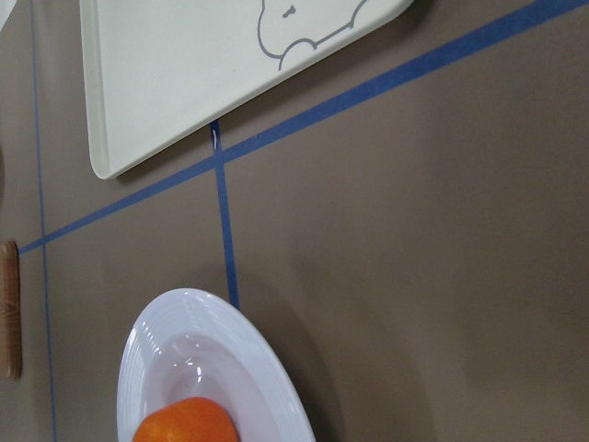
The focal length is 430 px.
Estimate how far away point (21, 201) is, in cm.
64.6
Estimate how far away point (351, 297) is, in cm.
23.5
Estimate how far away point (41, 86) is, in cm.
58.3
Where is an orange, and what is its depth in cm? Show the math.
Position in the image: (193, 419)
Endpoints: (144, 419), (230, 419)
Span in the image = 230 - 144 = 86 px
Actual span ~ 5.6 cm
Distance from the camera = focal length * actual span / span in the image = 430 * 5.6 / 86 = 28.0 cm
